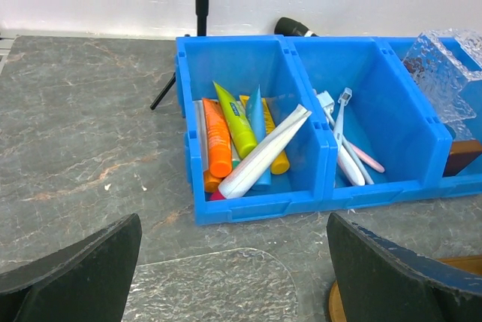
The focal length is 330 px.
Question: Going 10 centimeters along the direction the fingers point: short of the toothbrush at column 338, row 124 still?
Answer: yep

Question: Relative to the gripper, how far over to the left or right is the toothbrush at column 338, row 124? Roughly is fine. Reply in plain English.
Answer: 15 centimeters to the right to line up with the toothbrush at column 338, row 124.

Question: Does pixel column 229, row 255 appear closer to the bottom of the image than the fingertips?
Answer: Yep.

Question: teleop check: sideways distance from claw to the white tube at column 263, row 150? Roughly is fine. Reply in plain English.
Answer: For the white tube at column 263, row 150: 3 centimeters to the right.

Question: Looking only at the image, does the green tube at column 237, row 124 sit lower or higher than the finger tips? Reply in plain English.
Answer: The green tube at column 237, row 124 is higher in the image.

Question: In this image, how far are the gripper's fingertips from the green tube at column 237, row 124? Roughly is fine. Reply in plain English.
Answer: About 29 centimeters from the green tube at column 237, row 124.

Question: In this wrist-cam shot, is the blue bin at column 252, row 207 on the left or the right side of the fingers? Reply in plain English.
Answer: I'm going with right.

